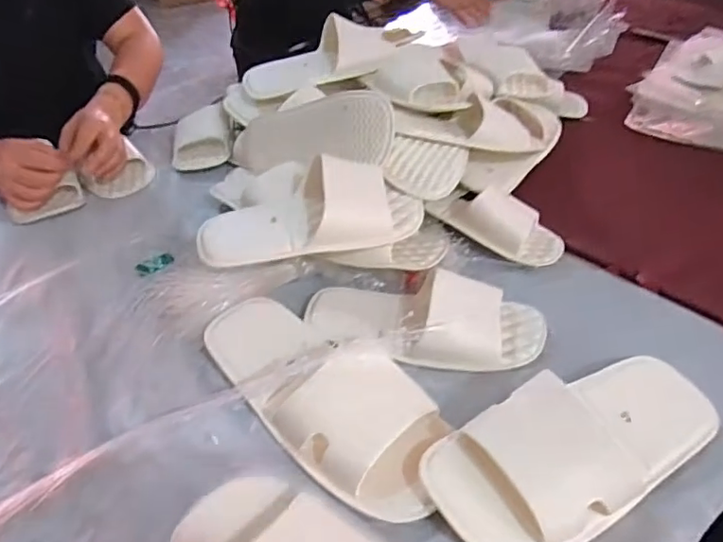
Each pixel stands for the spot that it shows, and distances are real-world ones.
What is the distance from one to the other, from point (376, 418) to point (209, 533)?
18.0 cm

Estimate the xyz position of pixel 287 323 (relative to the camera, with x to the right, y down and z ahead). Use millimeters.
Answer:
(-77, 53, 583)

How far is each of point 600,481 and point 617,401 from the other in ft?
0.307

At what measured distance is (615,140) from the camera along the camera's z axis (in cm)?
93.8

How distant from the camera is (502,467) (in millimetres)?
430

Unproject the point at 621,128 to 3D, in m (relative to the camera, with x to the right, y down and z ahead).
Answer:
(0.418, -0.231, 0.937)

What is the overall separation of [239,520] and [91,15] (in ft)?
3.209

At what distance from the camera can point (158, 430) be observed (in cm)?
49.4

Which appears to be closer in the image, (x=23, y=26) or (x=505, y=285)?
(x=505, y=285)

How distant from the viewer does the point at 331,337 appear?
57.5 cm

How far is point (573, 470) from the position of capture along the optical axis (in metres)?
0.438

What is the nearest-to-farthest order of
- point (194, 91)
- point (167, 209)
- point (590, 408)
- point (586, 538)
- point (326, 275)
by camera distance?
point (586, 538) < point (590, 408) < point (326, 275) < point (167, 209) < point (194, 91)

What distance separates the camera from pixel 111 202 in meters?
0.790

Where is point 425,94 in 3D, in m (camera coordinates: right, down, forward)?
(0.086, -0.240, 0.772)

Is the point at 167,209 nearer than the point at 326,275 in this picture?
No

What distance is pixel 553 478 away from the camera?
43.0cm

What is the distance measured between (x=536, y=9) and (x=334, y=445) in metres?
1.193

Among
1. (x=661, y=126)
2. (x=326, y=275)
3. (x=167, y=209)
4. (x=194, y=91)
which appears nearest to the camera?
(x=326, y=275)

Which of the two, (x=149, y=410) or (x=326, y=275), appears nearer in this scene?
(x=149, y=410)

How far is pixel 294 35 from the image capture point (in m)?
1.337

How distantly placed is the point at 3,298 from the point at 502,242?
1.914 feet

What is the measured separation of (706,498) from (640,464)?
56mm

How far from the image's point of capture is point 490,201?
67.2 centimetres
